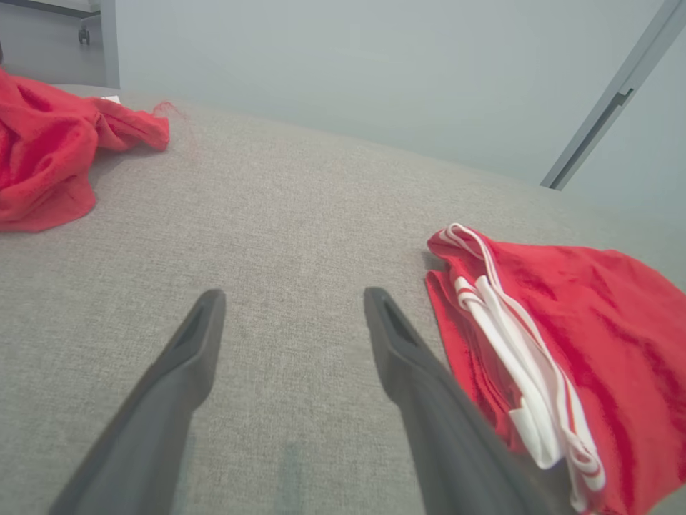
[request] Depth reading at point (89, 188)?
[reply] Roughly 0.209 m.
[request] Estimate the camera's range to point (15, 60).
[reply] Roughly 1.370 m.
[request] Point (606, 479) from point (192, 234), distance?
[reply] Roughly 0.253 m.
